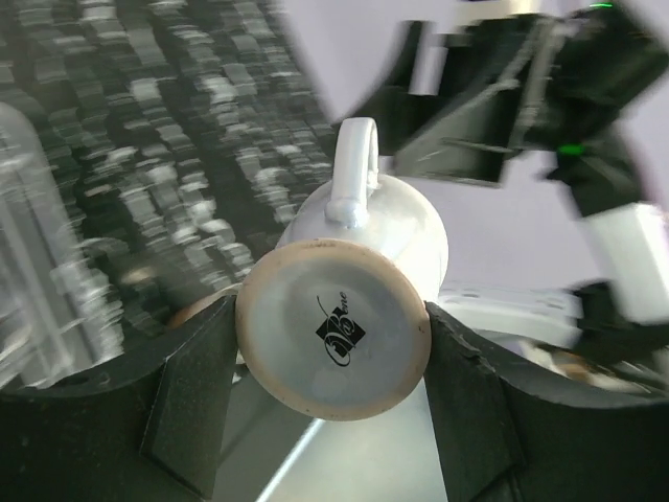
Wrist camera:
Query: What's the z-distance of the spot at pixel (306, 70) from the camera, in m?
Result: 0.771m
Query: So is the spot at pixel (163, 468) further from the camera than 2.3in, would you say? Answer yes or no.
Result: yes
